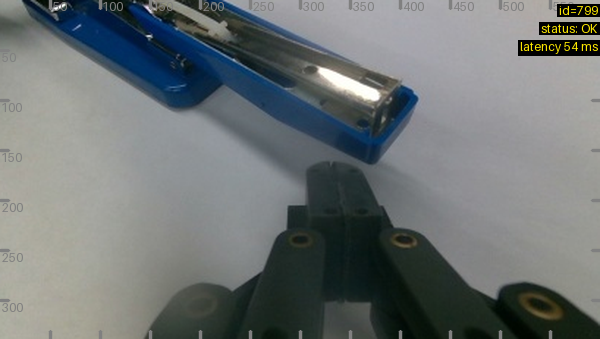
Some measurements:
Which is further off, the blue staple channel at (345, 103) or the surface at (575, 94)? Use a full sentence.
Out of the blue staple channel at (345, 103) and the surface at (575, 94), the one further from the camera is the surface at (575, 94).
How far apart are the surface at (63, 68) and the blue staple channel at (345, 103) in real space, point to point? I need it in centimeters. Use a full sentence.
The vector from the surface at (63, 68) to the blue staple channel at (345, 103) has a length of 14.6 cm.
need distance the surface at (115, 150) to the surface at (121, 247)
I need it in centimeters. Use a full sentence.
The segment joining the surface at (115, 150) and the surface at (121, 247) has a length of 4.2 cm.
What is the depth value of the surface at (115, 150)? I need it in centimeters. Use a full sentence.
The z-distance from the camera to the surface at (115, 150) is 12.9 cm.
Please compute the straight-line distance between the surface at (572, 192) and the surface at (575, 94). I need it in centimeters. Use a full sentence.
From the surface at (572, 192) to the surface at (575, 94) it is 5.2 cm.
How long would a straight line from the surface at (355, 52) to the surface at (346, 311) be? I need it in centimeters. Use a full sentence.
The distance of the surface at (355, 52) from the surface at (346, 311) is about 11.8 cm.
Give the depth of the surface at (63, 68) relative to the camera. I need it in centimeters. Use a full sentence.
Along the camera's viewing axis, the surface at (63, 68) is 15.4 cm out.
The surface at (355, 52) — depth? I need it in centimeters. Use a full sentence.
The distance between the camera and the surface at (355, 52) comes out to 15.5 cm.
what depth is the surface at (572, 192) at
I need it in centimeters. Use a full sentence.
Relative to the camera, the surface at (572, 192) sits at a depth of 11.4 cm.
